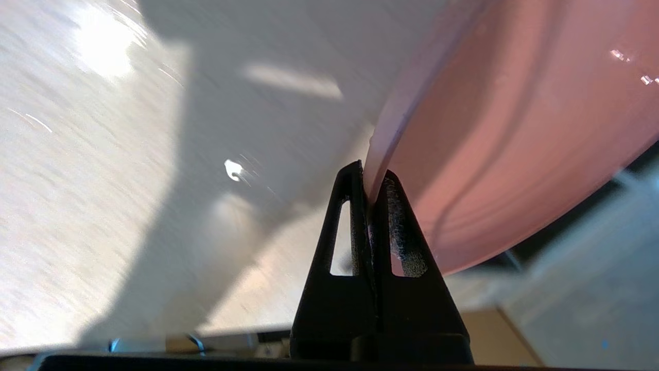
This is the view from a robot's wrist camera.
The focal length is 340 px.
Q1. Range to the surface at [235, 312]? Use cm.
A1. Depth: 29.3cm.

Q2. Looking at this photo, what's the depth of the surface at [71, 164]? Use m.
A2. I'd estimate 0.154m.

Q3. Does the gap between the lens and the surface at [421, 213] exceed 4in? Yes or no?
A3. Yes.

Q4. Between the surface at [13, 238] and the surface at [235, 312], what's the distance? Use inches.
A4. They're about 6.6in apart.

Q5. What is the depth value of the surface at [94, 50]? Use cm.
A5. Its depth is about 12.7cm.

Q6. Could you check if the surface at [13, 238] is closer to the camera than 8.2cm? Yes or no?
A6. No.

